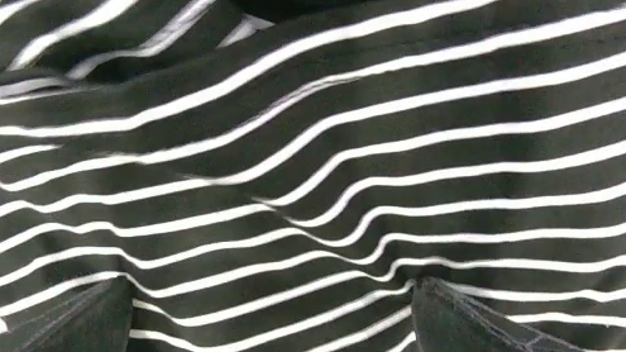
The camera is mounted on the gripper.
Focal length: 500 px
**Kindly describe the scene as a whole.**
Dark cloth with wavy white stripes fills almost the entire view, and its creases bend the stripes, most noticeably near the centre. The tips of two dark gripper fingers enter from the bottom, one towards the left and one towards the right. Further folds of the cloth are visible at the upper left.

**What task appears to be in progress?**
The gripper appears to be handling a piece of fabric.

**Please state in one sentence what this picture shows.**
The picture shows a close view of rumpled dark fabric with white stripes, with two dark gripper fingers at the lower edge.

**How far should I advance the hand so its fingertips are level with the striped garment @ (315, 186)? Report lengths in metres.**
About 0.008 m.

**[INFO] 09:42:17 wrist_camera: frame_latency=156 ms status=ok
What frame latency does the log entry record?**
156 ms

